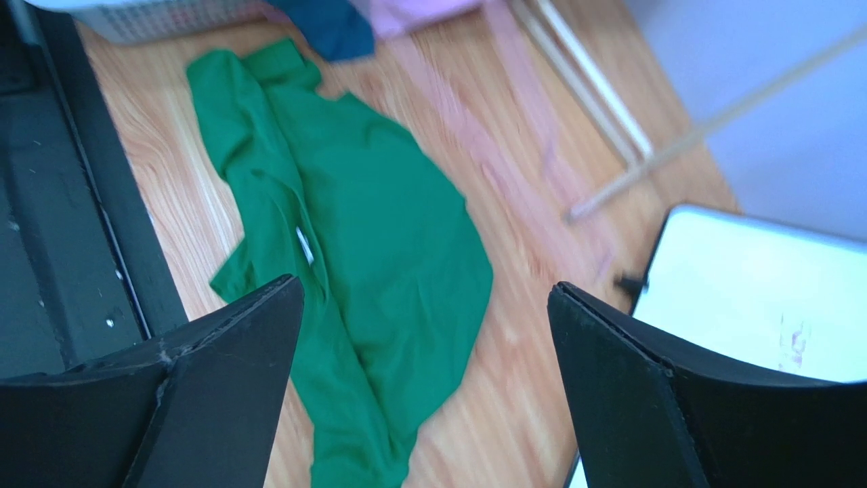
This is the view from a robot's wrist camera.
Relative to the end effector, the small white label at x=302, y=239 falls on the left.
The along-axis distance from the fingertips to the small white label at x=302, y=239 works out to 18 cm.
